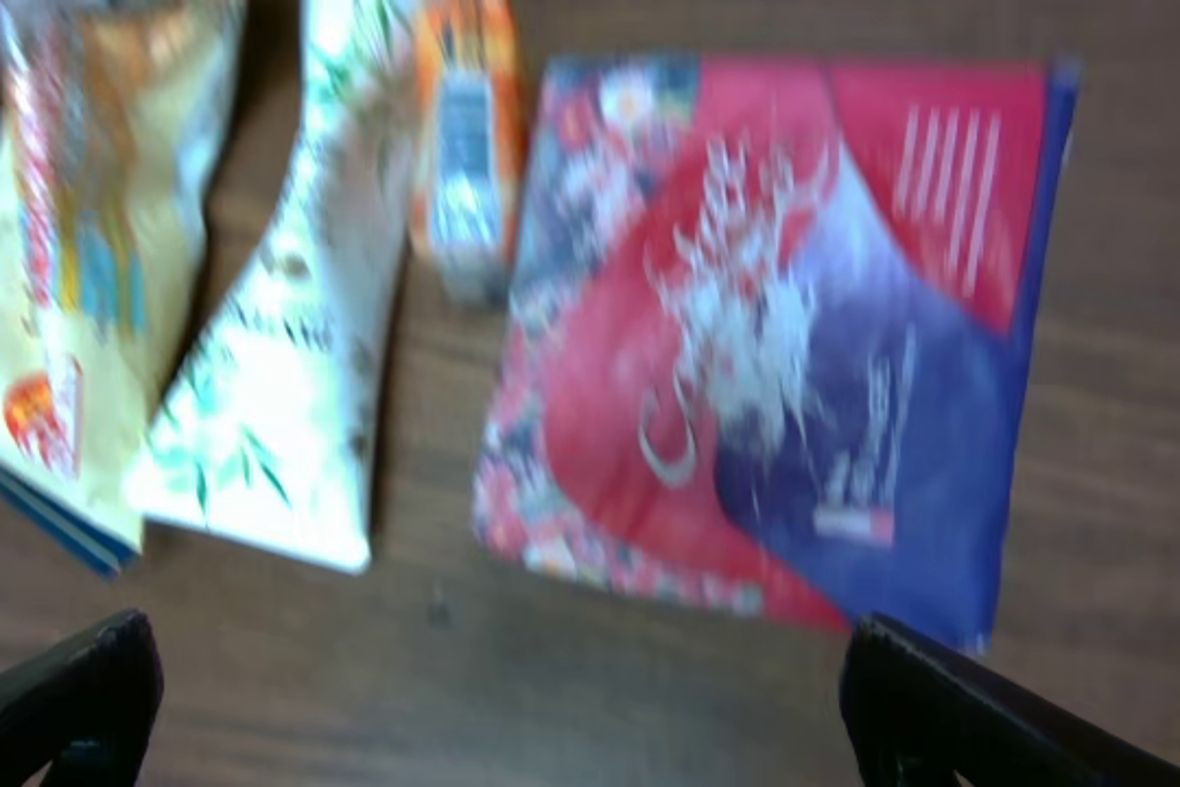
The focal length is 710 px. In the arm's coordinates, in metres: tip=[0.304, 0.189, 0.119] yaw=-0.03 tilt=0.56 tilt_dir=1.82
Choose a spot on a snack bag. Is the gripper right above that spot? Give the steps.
Snack bag: pixel (757, 414)
Going straight down, the gripper lands at: (551, 571)
Error right in the picture ≈ 0.046 m
Error up in the picture ≈ 0.036 m
Picture right, in the arm's axes = (cos(yaw), sin(yaw)) = (cos(-0.03), sin(-0.03)) = (1.000, -0.030)
Picture up, in the arm's axes = (-sin(yaw), cos(yaw)) = (0.030, 1.000)
Move = error right × picture right + error up × picture up = 0.046 × (1.000, -0.030) + 0.036 × (0.030, 1.000) = (0.047, 0.035) m
Target = tip + move = (0.304, 0.189) + (0.047, 0.035) = (0.351, 0.224) m
Length of the move = √(0.047² + 0.035²) = 0.059 m
Lined up (within 0.02 m)? 0.059 ≥ 0.02, so no
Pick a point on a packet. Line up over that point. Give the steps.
Packet: pixel (252, 471)
Going straight down, the gripper lands at: (551, 571)
Error right in the picture ≈ -0.092 m
Error up in the picture ≈ 0.022 m
Picture right, in the arm's axes = (cos(yaw), sin(yaw)) = (cos(-0.03), sin(-0.03)) = (1.000, -0.030)
Picture up, in the arm's axes = (-sin(yaw), cos(yaw)) = (0.030, 1.000)
Move = error right × picture right + error up × picture up = -0.092 × (1.000, -0.030) + 0.022 × (0.030, 1.000) = (-0.091, 0.025) m
Target = tip + move = (0.304, 0.189) + (-0.091, 0.025) = (0.213, 0.214) m
Length of the move = √((-0.091)² + 0.025²) = 0.094 m
Lined up before moving (within 0.02 m)? 0.094 ≥ 0.02, so no
